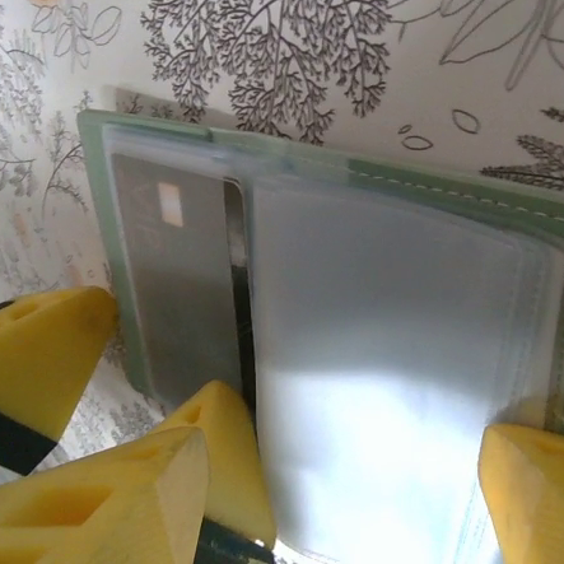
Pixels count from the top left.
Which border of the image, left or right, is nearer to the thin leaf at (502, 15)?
right
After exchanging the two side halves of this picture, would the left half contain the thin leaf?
yes
